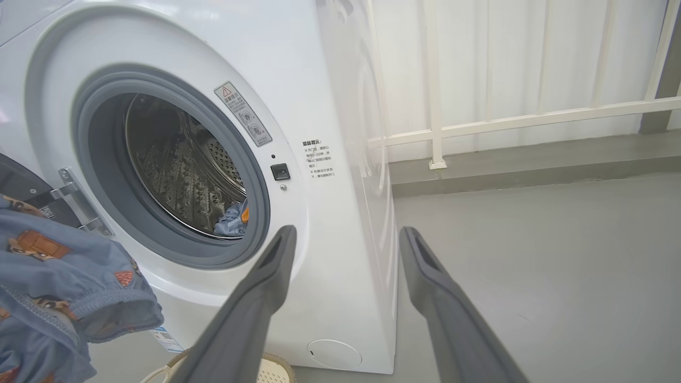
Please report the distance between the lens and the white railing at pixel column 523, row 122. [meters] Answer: Somewhere near 0.887 m.
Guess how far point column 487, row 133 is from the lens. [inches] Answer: Approximately 39.1 in.
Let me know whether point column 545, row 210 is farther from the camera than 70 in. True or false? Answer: False
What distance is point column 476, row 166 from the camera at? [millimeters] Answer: 976 mm from the camera.
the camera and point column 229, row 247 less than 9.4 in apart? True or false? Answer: False
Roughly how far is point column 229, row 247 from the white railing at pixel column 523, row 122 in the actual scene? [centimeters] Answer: I'd say 98.6 cm.
